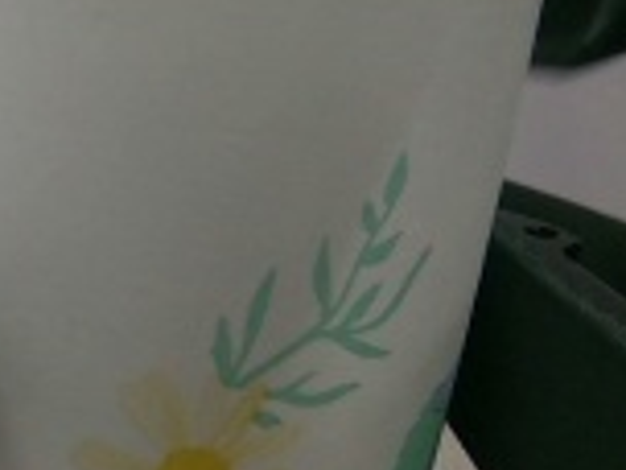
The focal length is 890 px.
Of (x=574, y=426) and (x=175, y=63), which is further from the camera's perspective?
(x=574, y=426)

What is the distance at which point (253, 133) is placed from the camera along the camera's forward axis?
6.7 centimetres

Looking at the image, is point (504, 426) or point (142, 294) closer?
point (142, 294)

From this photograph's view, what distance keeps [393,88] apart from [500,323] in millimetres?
37

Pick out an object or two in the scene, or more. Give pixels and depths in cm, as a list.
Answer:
- single paper cup [195,381]: 7.3 cm

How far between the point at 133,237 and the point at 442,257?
0.028 m

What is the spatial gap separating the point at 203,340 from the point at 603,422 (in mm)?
36

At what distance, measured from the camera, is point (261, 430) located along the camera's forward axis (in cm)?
7.7

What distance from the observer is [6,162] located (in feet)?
0.224

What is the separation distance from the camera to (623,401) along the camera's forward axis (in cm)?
8.2

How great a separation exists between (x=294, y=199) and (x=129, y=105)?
0.015 metres

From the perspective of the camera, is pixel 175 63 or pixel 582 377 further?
pixel 582 377

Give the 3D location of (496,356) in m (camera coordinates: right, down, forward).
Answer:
(0.018, 0.013, 0.099)

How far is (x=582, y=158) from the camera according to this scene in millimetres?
1116

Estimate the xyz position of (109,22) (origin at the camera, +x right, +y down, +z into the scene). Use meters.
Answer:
(-0.015, -0.015, 0.063)

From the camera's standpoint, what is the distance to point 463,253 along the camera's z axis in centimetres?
8.5

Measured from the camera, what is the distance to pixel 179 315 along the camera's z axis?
0.071 metres

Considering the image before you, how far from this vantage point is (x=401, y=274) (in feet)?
0.257
